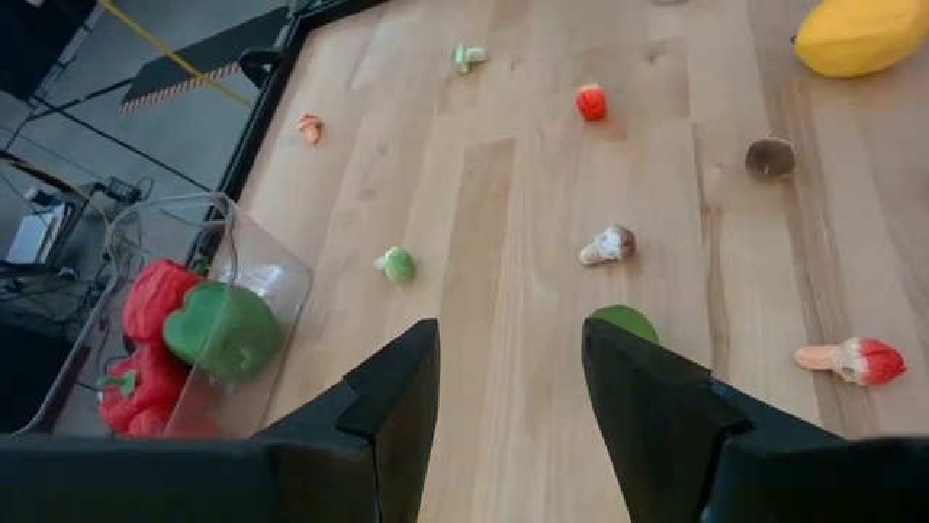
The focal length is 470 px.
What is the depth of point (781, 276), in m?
0.275
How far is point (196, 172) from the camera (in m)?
2.496
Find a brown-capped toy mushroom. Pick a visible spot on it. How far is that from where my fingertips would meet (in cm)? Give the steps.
Where the fingertips would meet: pixel (511, 348), depth ≈ 11.0 cm
Brown-capped toy mushroom: pixel (770, 159), depth ≈ 29.2 cm
Forward = object depth - fingertip depth = 29.2 - 11.0 = 18.2 cm
Right of the fingertips ≈ 17.9 cm
Down from the fingertips ≈ -8.6 cm
Total distance = √(forward² + right² + down²) = √(18.2² + 17.9² + (-8.6)²) = 26.9 cm
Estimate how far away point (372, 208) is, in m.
0.454
